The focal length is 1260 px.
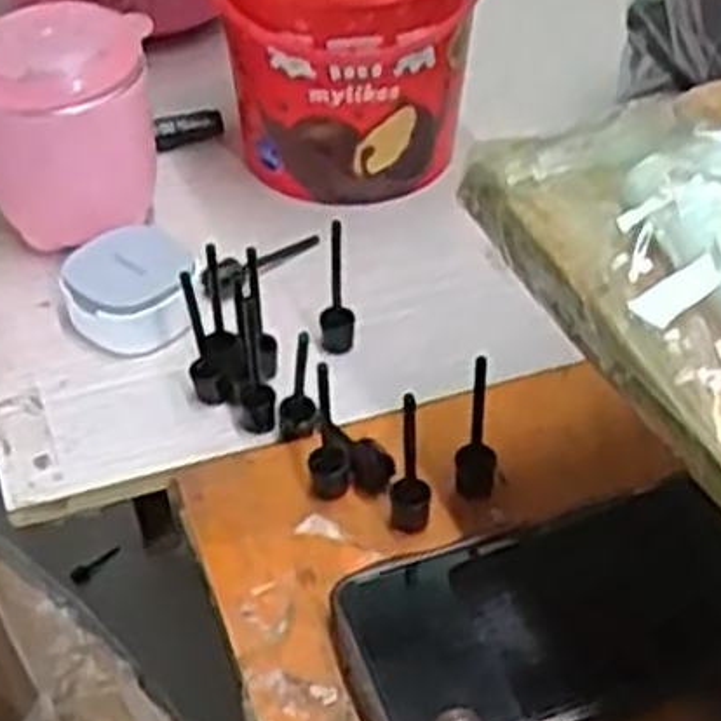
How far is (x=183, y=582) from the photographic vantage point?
53.33 inches

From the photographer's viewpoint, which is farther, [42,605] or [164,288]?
[42,605]

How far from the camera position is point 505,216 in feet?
1.266

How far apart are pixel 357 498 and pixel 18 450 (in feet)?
0.454

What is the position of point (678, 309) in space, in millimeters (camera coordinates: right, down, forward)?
(84, -14, 335)

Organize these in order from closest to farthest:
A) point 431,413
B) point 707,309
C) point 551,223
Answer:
1. point 707,309
2. point 551,223
3. point 431,413

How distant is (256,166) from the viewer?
609mm

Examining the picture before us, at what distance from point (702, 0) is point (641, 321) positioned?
238 mm

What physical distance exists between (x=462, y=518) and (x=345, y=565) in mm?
50

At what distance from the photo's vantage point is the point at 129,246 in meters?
0.537

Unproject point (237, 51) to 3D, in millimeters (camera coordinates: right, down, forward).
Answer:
(-56, -140, 575)

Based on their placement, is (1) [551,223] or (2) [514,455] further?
(2) [514,455]

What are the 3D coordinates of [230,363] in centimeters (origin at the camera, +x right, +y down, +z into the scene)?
(-5.2, 0.1, 50.5)

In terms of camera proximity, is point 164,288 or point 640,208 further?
point 164,288

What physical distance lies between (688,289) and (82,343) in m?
0.288

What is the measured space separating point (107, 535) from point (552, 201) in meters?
1.033

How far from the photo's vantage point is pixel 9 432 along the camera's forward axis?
0.501m

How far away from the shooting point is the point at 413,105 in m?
0.580

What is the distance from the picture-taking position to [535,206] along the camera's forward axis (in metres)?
0.381

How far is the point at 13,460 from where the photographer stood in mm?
492

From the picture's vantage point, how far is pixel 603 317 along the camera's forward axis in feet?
1.133

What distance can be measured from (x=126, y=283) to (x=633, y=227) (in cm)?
24.5

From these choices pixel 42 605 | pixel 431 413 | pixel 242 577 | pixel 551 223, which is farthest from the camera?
pixel 42 605
